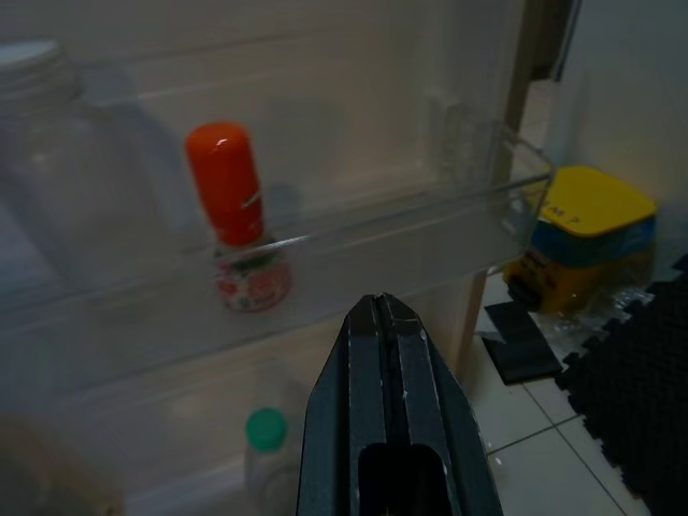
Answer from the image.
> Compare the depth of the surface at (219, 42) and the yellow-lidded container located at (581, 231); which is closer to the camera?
The surface at (219, 42).
